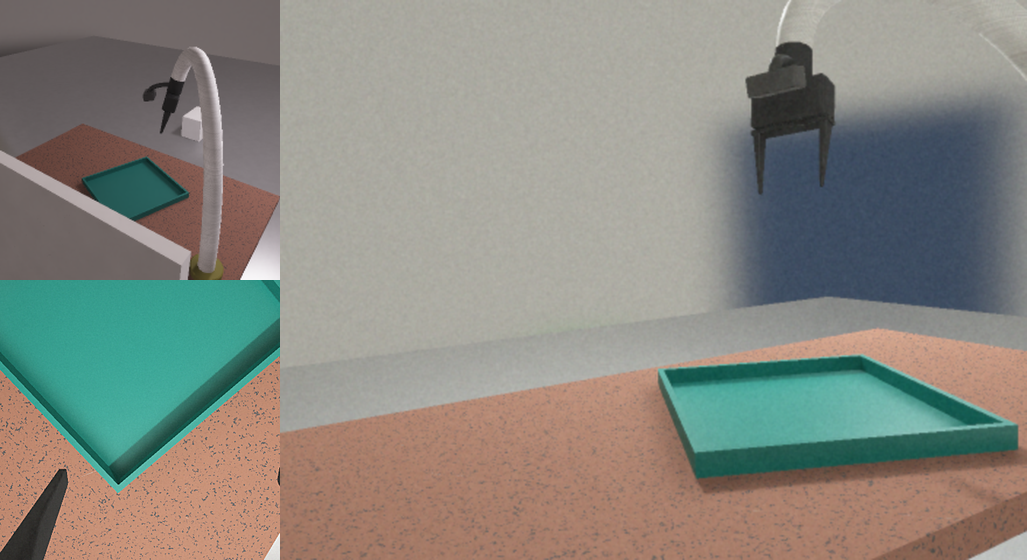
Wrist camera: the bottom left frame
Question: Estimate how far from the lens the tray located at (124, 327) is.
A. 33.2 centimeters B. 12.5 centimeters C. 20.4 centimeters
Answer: A

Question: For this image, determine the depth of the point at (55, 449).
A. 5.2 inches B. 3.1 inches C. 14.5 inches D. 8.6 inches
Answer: C

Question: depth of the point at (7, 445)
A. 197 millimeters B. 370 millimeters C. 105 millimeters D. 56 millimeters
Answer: B

